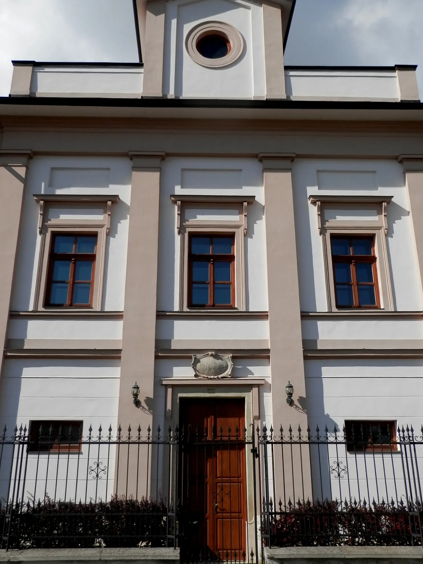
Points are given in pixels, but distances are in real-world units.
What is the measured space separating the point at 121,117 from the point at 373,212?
576cm

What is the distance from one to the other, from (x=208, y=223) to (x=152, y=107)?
2761 mm

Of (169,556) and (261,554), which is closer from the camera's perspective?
(169,556)

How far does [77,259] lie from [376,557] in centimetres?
752

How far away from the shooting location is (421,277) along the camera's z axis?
35.9 feet

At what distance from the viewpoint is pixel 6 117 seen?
11869mm

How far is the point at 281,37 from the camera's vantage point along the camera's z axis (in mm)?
12856

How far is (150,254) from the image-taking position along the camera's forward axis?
10.9 metres

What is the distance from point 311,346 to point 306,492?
2.60 metres

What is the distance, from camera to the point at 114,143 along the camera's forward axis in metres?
11.9

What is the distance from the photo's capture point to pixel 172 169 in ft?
38.6

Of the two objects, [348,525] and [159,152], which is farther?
[159,152]

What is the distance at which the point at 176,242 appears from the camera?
11.2 m

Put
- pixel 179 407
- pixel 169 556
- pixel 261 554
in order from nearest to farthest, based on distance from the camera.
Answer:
pixel 169 556
pixel 261 554
pixel 179 407

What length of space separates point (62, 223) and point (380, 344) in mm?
6774

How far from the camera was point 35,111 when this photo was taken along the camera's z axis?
11.8 m

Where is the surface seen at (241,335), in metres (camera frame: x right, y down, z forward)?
(0.57, 1.02, 10.55)

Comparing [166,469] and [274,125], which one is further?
[274,125]

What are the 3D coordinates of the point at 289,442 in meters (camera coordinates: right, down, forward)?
(1.06, 2.16, 7.51)

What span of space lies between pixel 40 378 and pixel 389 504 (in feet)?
20.8

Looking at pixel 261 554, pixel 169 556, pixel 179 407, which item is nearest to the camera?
pixel 169 556

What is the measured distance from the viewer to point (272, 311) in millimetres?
10601

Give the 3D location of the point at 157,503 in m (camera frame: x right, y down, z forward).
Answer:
(-0.86, 3.53, 8.90)
